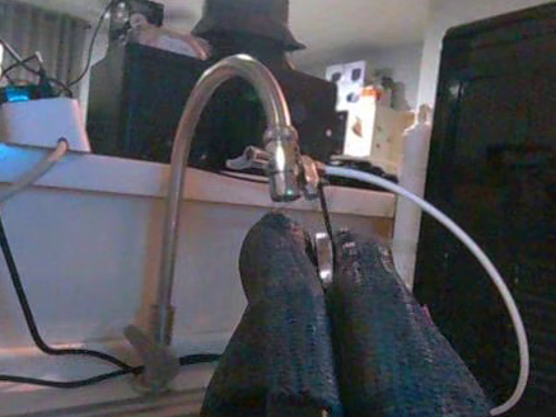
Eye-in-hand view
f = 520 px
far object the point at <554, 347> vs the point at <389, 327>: the point at <554, 347>
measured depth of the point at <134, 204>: 53.9 centimeters
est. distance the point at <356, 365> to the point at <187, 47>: 64.7 centimeters
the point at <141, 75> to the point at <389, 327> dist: 60.6 centimeters
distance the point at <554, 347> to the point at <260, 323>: 51.6 centimeters
